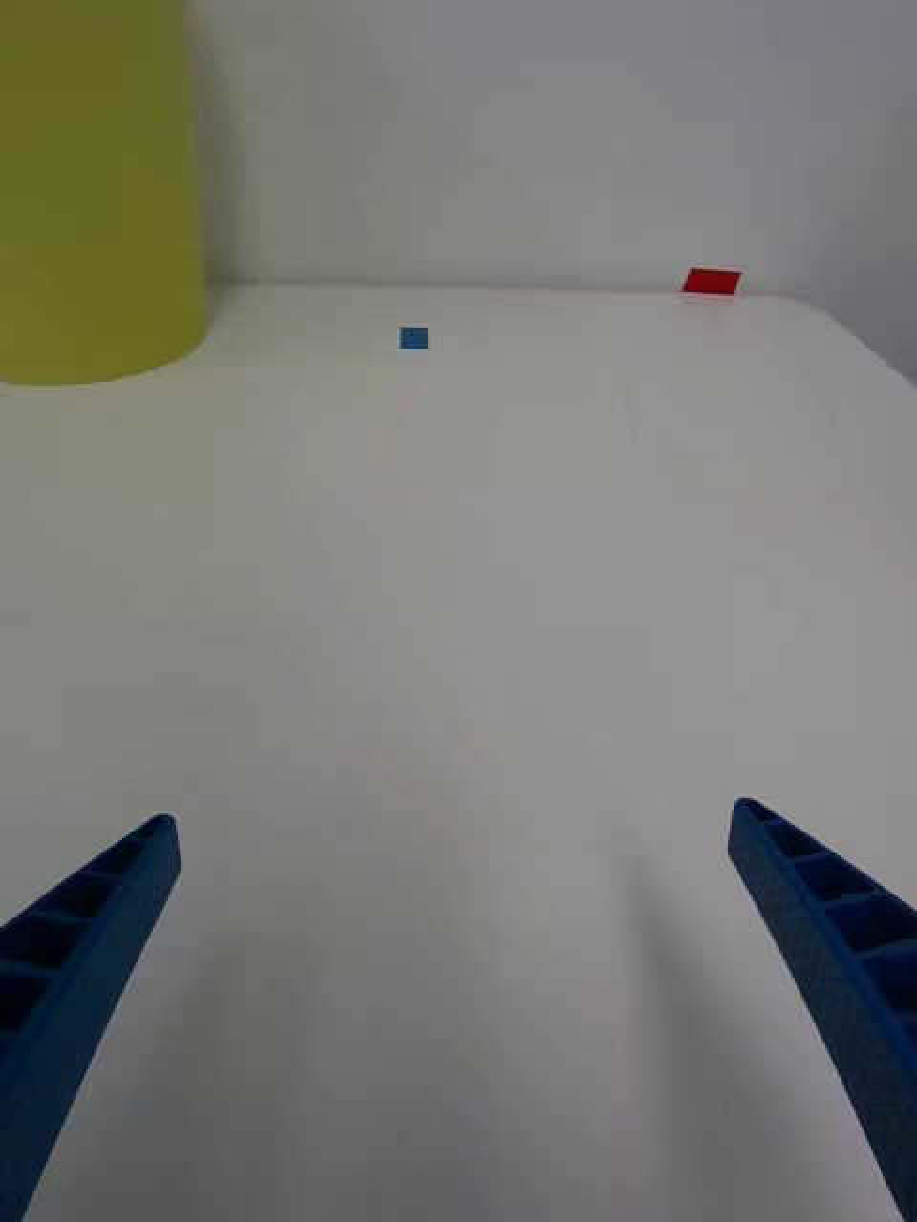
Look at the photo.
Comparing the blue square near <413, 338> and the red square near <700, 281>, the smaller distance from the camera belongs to the blue square.
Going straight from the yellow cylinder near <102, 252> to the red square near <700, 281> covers 45.4 cm.
